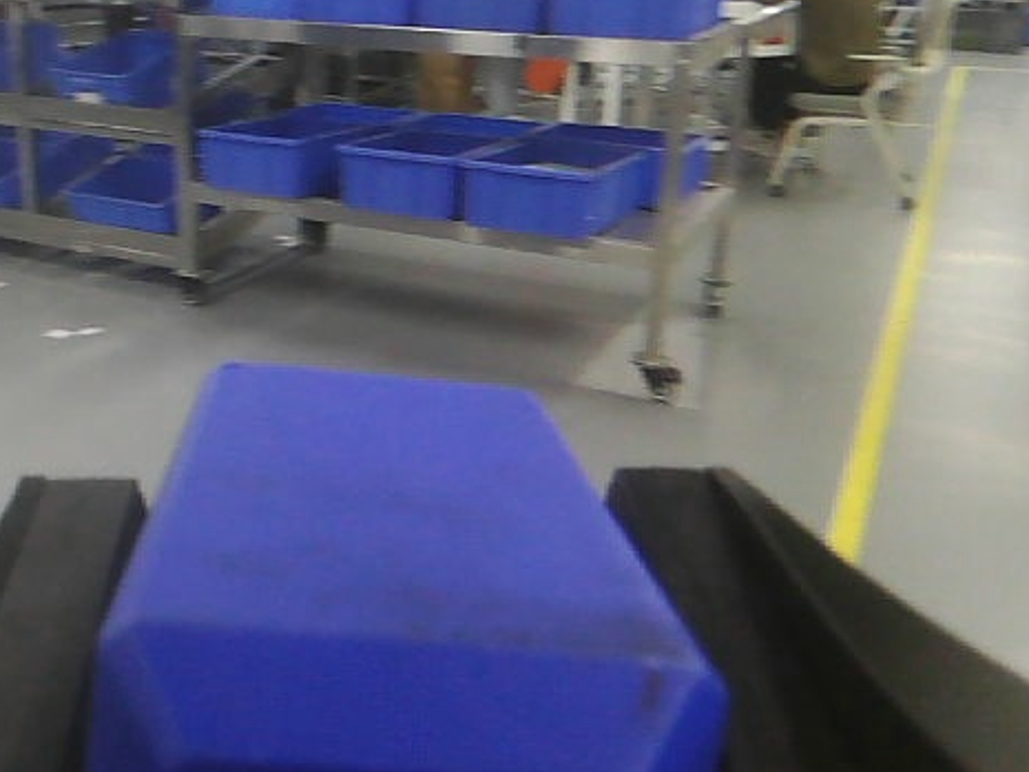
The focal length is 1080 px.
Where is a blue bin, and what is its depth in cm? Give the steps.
Position in the image: (556, 186)
Edge pixels: (466, 175), (635, 197)
Span in the image = sqrt((635 - 466)**2 + (197 - 175)**2) = 170 px
Physical span ~ 40.4 cm
Distance from the camera = focal length * physical span / span in the image = 1080 * 40.4 / 170 = 256.7 cm
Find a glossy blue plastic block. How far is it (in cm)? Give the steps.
Position in the image: (388, 611)
Edge pixels: (118, 590), (660, 590)
Span in the image = 660 - 118 = 542 px
Physical span ~ 4.1 cm
Distance from the camera = focal length * physical span / span in the image = 1080 * 4.1 / 542 = 8.2 cm
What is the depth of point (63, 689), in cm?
8.0
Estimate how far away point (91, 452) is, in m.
2.292
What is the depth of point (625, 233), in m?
2.505
